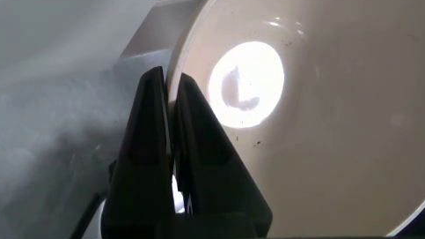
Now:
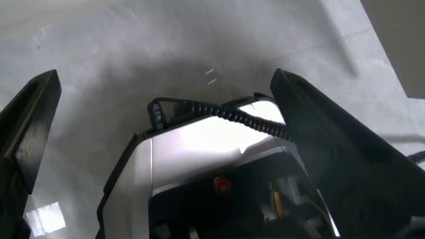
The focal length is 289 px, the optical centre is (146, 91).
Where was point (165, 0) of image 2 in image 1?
[118, 76]
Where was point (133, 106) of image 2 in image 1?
[85, 169]
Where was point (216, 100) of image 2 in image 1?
hidden
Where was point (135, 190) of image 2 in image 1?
out of view
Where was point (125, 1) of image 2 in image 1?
[83, 74]
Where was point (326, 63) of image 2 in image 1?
hidden
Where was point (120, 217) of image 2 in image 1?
out of view
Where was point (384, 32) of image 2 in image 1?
hidden
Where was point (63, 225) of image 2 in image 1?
out of view
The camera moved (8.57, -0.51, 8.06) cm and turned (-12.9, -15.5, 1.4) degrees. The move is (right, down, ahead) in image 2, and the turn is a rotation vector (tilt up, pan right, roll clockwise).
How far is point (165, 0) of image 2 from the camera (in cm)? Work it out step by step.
In image 1: (118, 76)
Lens distortion: small
Corrected for the turn = (118, 76) rotated by (12.9, 15.5, -1.4) degrees = (196, 8)
Disparity in x = 196 − 165 = 31 px
Pixels from centre = 196 − 146 = 50 px
Depth = (focal length × move right − pixels from centre × move ahead) / disparity = (289 × 8.57 − 50 × 8.06) / 31 = (2476.73 − 403) / 31 = 2073.73 / 31 = 66.9 cm
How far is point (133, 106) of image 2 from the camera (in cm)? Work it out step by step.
In image 1: (85, 169)
Lens distortion: small
Corrected for the turn = (85, 169) rotated by (12.9, 15.5, -1.4) degrees = (166, 101)
Disparity in x = 166 − 133 = 33 px
Pixels from centre = 166 − 146 = 20 px
Depth = (focal length × move right − pixels from centre × move ahead) / disparity = (289 × 8.57 − 20 × 8.06) / 33 = (2476.73 − 161.2) / 33 = 2315.53 / 33 = 70.2 cm
